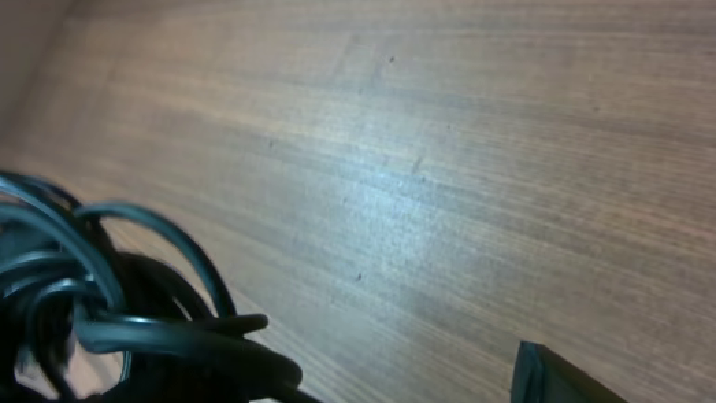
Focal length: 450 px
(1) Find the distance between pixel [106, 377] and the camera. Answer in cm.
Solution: 38 centimetres
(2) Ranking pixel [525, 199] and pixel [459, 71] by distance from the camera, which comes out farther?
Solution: Pixel [459, 71]
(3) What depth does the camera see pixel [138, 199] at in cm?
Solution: 44 centimetres
